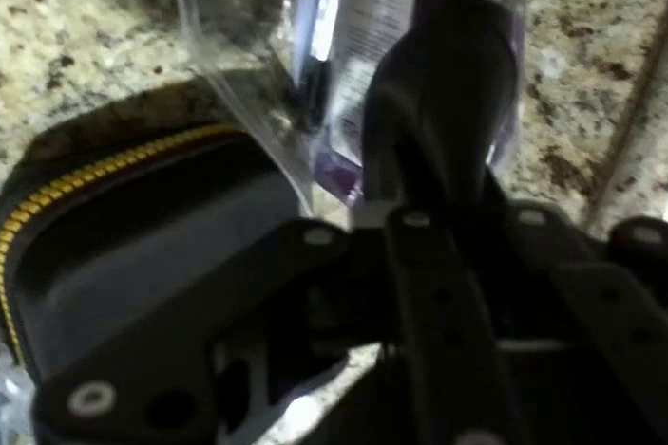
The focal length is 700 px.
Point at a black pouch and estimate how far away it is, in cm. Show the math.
Location: (129, 218)
Endpoints: (0, 298), (250, 137)
Apparent span = √((250 − 0)² + (298 − 137)²) = 297 px
Real span ≈ 9.1 cm
Depth = focal length × real span ÷ apparent span = 700 × 9.1 ÷ 297 = 21.4 cm
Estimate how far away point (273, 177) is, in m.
0.235
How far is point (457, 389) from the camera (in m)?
0.077
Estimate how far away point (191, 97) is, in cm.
26.0
